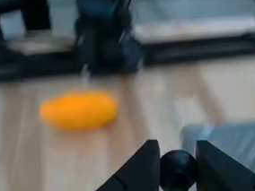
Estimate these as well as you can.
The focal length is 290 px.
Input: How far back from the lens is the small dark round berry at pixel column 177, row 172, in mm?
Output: 100 mm
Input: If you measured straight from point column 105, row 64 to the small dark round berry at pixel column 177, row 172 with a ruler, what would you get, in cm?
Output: 48.5 cm
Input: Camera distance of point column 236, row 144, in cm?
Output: 27.1 cm
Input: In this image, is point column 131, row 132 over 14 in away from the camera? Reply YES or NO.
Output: YES
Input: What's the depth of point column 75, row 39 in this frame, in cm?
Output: 64.4 cm
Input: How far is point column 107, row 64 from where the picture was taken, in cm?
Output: 57.4 cm
